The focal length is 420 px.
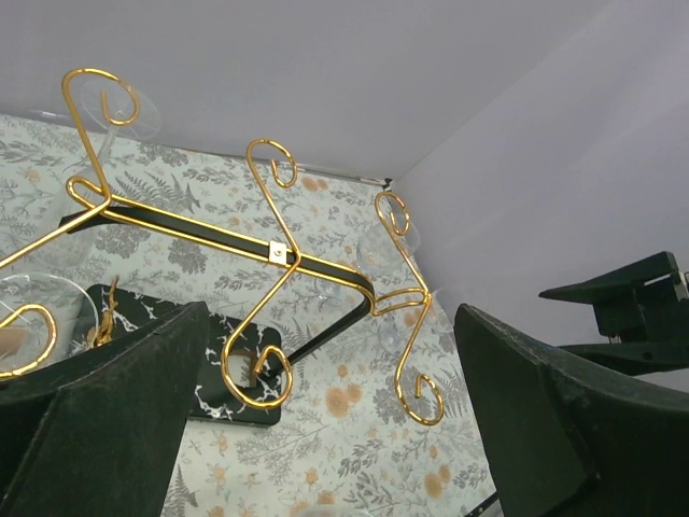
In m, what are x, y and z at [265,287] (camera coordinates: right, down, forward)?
(-0.113, 0.039, 0.678)

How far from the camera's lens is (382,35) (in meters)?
0.679

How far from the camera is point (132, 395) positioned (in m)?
0.095

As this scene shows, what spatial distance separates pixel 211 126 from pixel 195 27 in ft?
0.614

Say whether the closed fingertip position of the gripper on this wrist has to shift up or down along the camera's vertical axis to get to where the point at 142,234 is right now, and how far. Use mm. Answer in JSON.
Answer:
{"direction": "up", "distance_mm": 57}

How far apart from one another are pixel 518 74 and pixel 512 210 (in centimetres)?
28.6

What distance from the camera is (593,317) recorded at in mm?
754

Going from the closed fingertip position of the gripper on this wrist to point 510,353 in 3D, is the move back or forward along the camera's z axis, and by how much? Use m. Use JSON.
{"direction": "back", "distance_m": 0.046}

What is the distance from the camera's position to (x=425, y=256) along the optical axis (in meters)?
1.035

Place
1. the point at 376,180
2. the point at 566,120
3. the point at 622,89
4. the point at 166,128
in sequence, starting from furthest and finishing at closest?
the point at 376,180 > the point at 566,120 > the point at 622,89 > the point at 166,128

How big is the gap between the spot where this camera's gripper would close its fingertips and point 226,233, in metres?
0.200

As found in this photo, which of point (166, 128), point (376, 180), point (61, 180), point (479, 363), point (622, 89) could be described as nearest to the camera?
point (479, 363)

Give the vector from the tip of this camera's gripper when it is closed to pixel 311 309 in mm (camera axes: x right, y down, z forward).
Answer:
(-40, 62, 566)

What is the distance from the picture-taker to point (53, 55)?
521 mm

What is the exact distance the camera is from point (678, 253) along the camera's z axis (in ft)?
2.173

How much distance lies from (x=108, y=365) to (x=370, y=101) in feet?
2.642

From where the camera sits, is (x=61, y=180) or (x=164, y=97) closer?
(x=61, y=180)

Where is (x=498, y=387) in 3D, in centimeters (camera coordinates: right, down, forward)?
(4.3, 3.3, 11.0)

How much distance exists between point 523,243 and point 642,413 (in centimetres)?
86.4

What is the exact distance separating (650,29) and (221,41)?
0.714 m

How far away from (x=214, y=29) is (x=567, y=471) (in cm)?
64.1

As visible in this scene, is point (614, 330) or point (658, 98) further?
point (658, 98)

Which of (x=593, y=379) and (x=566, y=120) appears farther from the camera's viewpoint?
(x=566, y=120)

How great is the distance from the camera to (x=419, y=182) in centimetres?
107.1

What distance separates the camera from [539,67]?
85.7 centimetres

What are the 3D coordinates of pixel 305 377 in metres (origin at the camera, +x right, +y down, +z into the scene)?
(-0.047, 0.174, 0.638)

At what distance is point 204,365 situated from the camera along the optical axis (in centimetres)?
52.8
